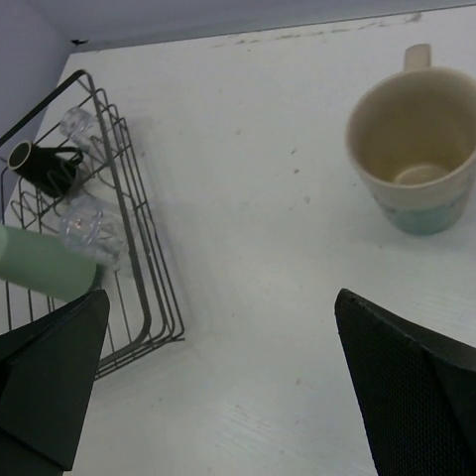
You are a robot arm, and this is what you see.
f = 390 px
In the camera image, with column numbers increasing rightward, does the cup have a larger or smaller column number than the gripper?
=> larger
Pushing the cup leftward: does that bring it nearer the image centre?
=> yes
